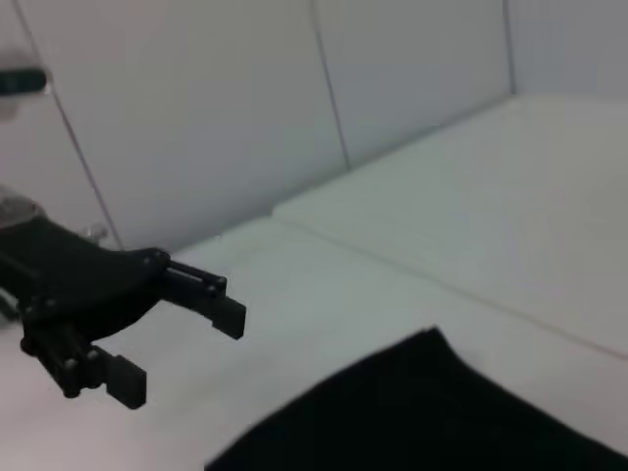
what is distance of the shirt seen at x=432, y=413 to the camera
Answer: ~17.0 inches
what is distance of the point at x=400, y=149 to the camera
Answer: ~41.2 inches
what is distance of the point at x=418, y=398 to the camera
Answer: ~17.7 inches
what is distance of the point at x=98, y=417 to the camera
Answer: ~21.0 inches
what is distance of the point at x=473, y=283 to the camera
Answer: ~23.3 inches
what is distance of the point at x=505, y=126 to the camera
Answer: ~40.2 inches
what depth is the point at x=368, y=279 at
Answer: ~25.5 inches
